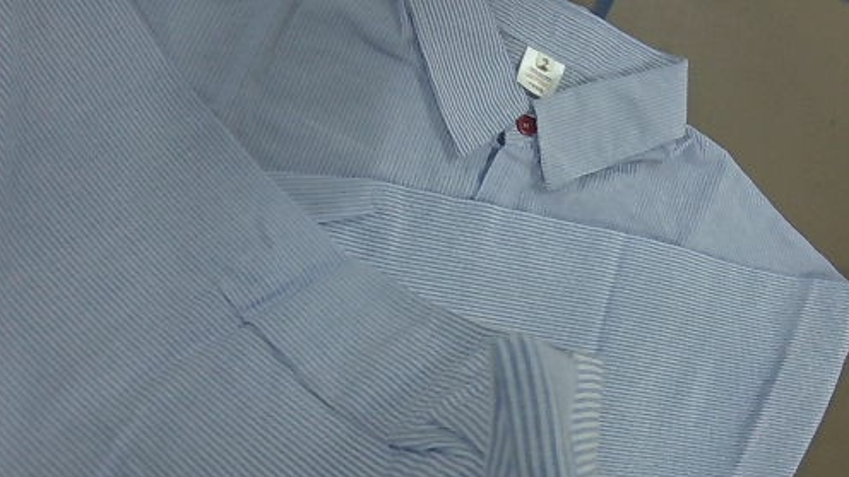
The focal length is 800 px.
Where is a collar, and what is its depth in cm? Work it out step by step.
Position in the image: (617, 106)
Edges: (411, 16), (648, 150)
Apparent span = √((648 - 411)² + (150 - 16)²) = 272 px
True span ≈ 15.9 cm
Depth = focal length · true span / apparent span = 800 · 15.9 / 272 = 46.8 cm
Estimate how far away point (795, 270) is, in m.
0.537
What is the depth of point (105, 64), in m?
0.377
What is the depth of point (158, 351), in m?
0.333
